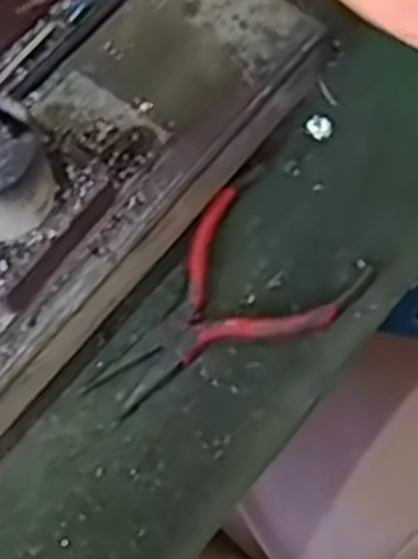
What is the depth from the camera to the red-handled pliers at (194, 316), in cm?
38.1
